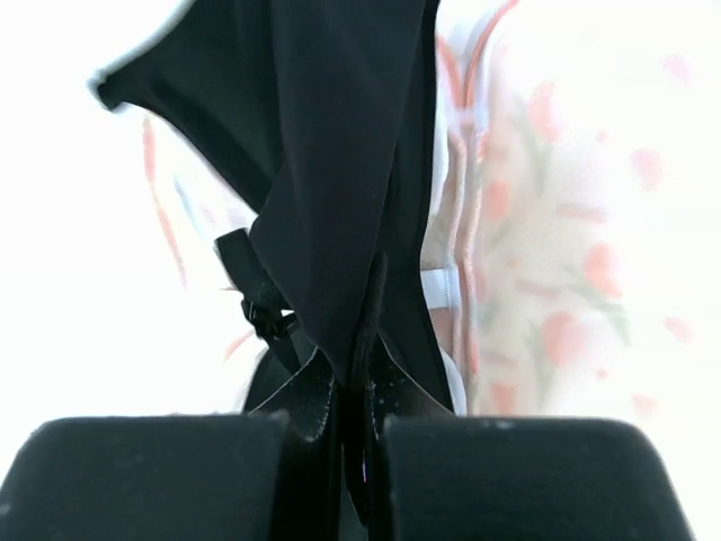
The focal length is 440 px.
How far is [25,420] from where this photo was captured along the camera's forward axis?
0.955 feet

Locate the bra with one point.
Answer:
(327, 169)

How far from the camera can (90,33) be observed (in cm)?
24.2

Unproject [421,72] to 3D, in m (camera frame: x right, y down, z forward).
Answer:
(0.032, -0.100, 0.220)

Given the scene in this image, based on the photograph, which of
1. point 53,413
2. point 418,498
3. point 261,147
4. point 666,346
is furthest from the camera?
point 53,413

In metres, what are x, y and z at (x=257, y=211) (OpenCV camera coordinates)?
(-0.054, -0.033, 0.238)

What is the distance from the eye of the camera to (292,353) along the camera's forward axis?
0.237 metres

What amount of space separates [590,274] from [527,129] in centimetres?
8.9

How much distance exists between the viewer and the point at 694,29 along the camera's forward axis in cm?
22.1

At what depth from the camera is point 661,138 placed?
0.760ft

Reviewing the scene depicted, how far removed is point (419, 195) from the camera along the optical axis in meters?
0.229

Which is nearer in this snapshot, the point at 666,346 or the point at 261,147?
the point at 261,147

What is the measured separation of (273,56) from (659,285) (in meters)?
0.241

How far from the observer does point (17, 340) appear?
280 millimetres

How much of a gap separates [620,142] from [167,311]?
27.6 cm

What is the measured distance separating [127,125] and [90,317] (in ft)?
0.394

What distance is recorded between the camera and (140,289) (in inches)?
10.55

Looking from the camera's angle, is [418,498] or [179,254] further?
[179,254]
